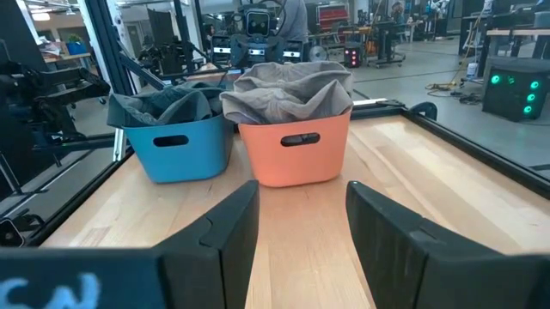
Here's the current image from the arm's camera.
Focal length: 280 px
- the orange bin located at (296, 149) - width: 16 cm
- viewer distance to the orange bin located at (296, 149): 45 cm
